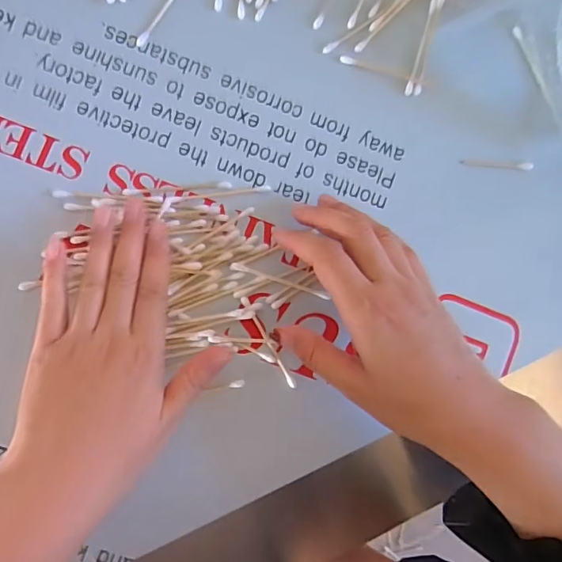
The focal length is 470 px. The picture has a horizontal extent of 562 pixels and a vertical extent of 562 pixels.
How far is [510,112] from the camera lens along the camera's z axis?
0.34 meters

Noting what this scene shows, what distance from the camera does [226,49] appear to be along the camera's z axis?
1.089ft

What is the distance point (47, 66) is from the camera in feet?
1.05

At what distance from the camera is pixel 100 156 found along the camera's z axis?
1.053ft

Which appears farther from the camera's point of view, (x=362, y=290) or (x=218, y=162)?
(x=218, y=162)

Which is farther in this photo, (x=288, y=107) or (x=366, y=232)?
(x=288, y=107)

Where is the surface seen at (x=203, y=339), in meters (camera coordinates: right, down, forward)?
(-0.052, 0.039, 0.320)

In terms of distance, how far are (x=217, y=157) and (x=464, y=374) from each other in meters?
0.21

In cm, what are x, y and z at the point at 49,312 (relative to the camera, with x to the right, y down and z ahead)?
(-13.8, 1.9, 28.3)

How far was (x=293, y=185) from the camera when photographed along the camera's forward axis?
33.4 cm

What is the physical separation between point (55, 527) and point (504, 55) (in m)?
0.41

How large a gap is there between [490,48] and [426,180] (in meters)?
0.11

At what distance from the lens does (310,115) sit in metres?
0.34

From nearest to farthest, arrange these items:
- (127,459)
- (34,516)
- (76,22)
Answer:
1. (34,516)
2. (127,459)
3. (76,22)

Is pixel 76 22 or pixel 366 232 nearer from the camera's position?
pixel 366 232

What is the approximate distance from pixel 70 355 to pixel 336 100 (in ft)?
0.80

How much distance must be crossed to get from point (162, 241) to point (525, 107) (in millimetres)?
277

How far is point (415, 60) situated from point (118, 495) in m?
0.34

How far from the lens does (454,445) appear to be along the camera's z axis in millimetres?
249

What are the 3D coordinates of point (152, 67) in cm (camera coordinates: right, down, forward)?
(-8.9, -14.7, 32.7)

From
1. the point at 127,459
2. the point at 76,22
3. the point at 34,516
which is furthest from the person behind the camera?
the point at 76,22

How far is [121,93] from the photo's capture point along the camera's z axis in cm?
32.4

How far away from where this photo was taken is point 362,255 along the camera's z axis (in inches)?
10.85
